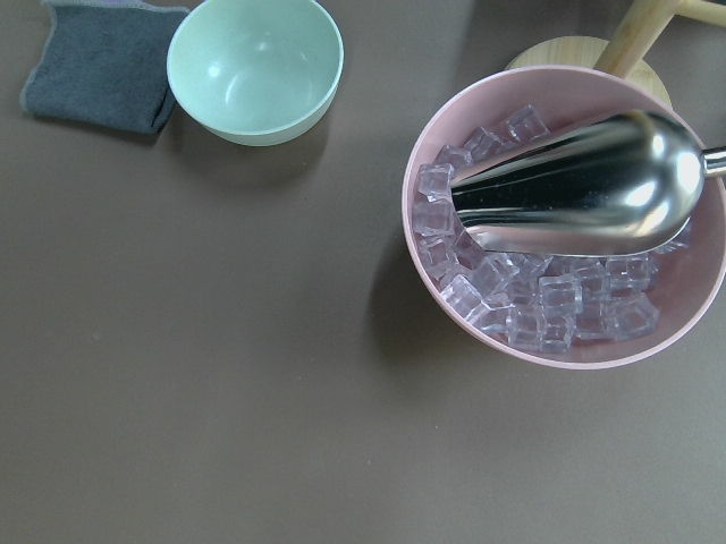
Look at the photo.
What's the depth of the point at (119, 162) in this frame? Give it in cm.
43.9 cm.
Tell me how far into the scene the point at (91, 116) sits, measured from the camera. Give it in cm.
44.0 cm.
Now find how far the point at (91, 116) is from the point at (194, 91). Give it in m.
0.098 m.
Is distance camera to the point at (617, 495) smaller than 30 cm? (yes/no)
No.
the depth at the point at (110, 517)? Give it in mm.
365 mm.
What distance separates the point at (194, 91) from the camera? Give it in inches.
16.4 in.
